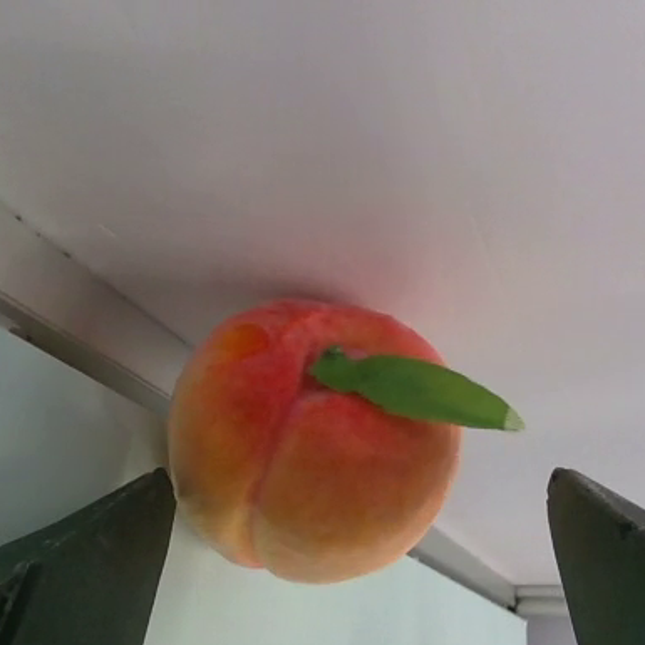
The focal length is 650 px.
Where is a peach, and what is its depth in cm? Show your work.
Location: (307, 439)
Endpoints: (173, 405), (452, 475)
Span in pixels = √((452 − 173)² + (475 − 405)²) = 288 px
Real span ≈ 6.7 cm
Distance = focal length × real span ÷ span in pixels = 650 × 6.7 ÷ 288 = 15.1 cm
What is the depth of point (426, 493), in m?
0.149
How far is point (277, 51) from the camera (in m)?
0.110
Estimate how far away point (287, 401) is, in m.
0.141
